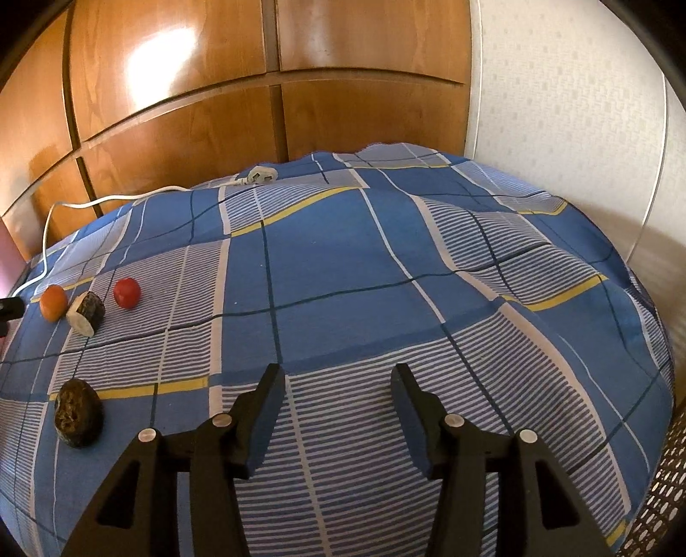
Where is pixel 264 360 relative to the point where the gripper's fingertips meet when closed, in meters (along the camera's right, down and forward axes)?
(-0.039, -0.004, 0.003)

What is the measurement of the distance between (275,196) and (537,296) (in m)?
0.24

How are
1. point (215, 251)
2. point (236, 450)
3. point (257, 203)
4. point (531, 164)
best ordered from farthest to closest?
point (531, 164) > point (257, 203) > point (215, 251) > point (236, 450)

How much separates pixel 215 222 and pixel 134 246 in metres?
0.11

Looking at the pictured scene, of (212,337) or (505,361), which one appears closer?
(505,361)

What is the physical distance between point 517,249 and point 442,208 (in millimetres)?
70

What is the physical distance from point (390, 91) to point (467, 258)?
0.37 meters

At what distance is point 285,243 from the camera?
8.31 inches

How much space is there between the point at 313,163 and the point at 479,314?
33.6cm

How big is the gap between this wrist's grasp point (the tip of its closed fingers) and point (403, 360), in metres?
0.03

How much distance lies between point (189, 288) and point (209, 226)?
0.09m

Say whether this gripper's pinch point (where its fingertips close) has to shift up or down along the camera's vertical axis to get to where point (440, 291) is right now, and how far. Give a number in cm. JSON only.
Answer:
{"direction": "up", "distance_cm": 4.1}

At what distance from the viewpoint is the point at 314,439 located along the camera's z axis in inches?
3.98

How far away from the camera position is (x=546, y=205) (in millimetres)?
276

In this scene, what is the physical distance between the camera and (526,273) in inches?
6.44

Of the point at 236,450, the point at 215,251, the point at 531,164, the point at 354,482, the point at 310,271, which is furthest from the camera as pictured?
the point at 531,164

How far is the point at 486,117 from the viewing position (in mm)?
366

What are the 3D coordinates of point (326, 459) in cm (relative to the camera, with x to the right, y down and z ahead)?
(-0.4, 6.6, 9.4)

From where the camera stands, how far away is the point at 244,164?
384mm

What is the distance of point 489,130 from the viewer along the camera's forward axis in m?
0.38

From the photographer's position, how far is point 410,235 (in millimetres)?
198

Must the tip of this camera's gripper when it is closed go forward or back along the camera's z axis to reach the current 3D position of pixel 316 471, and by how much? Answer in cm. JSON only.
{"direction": "back", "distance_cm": 3.9}

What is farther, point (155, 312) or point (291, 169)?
point (291, 169)

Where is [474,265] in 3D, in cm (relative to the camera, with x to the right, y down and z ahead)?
(10.6, -2.5, 18.2)

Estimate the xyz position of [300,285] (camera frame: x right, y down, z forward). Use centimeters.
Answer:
(-2.4, -0.9, 17.4)

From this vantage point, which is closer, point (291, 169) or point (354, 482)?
point (354, 482)

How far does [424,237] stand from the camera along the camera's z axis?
0.638ft
